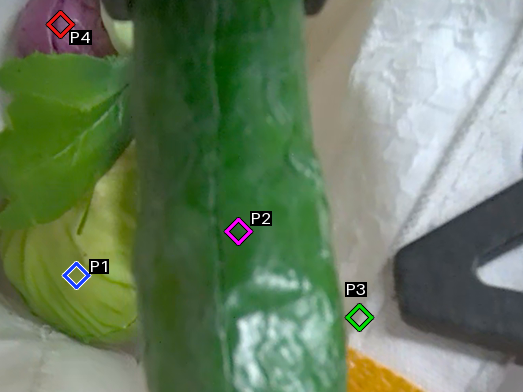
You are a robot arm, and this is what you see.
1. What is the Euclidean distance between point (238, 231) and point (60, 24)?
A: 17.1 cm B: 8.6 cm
A
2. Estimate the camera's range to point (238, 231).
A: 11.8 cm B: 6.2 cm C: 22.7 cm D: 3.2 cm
B
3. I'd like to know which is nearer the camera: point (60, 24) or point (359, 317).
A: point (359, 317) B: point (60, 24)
A
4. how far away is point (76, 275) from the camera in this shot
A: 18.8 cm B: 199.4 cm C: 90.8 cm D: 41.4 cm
A
